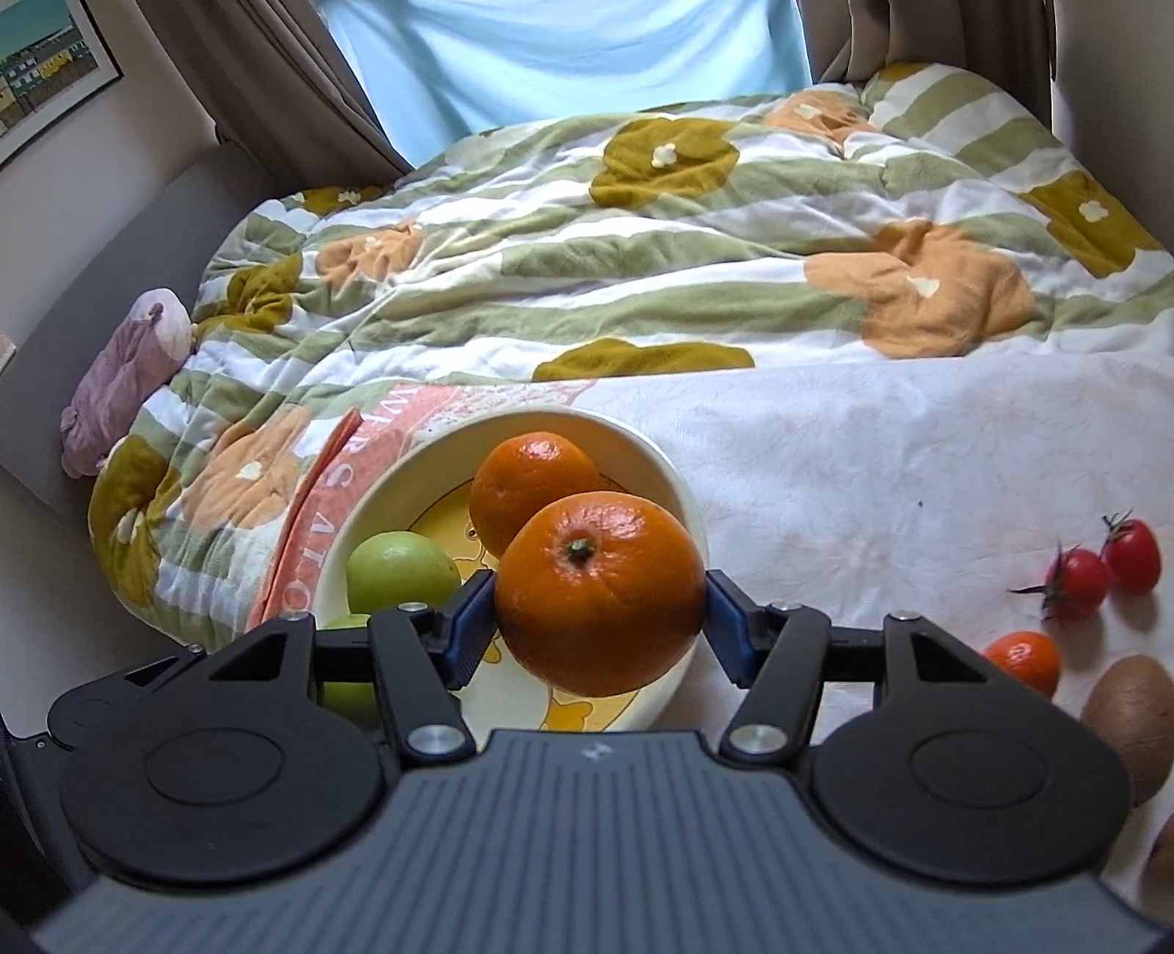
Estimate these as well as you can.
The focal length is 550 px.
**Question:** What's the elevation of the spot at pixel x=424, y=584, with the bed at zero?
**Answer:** Approx. 4.3 centimeters

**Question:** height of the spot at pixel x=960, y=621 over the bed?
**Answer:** Approx. 0.0 centimeters

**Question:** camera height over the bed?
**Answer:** Approx. 22.6 centimeters

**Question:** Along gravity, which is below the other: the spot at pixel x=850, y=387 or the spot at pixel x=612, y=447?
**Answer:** The spot at pixel x=850, y=387

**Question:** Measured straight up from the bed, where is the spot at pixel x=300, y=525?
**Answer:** Approx. 1.7 centimeters

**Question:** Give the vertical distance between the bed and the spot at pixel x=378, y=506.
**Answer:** Approx. 2.9 centimeters

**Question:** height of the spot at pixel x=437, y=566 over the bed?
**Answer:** Approx. 3.9 centimeters

